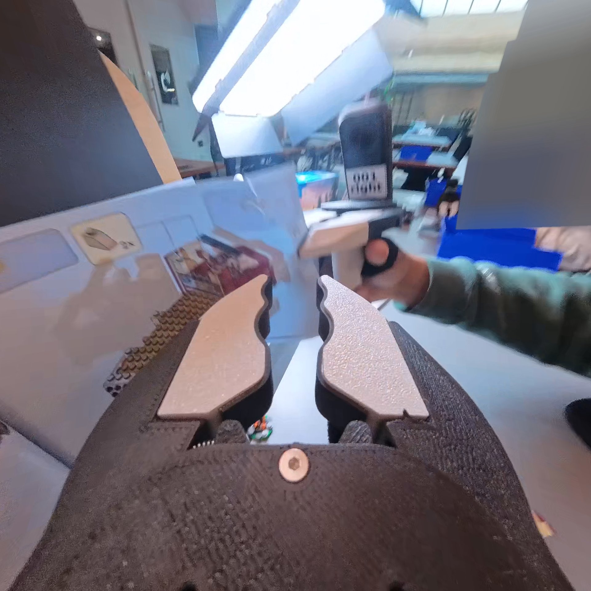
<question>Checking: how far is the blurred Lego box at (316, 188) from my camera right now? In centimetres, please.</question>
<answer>Approximately 54.2cm.</answer>
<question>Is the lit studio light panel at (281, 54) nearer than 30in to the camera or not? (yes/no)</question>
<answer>Yes.</answer>
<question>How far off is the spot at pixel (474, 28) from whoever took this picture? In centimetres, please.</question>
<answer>Around 426.5cm.</answer>
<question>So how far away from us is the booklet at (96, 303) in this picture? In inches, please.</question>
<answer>It's about 5.2in away.</answer>
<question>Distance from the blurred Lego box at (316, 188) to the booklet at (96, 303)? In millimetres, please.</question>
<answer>It comes to 497mm.</answer>
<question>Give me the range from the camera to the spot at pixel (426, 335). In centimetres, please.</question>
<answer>Its depth is about 47.1cm.</answer>
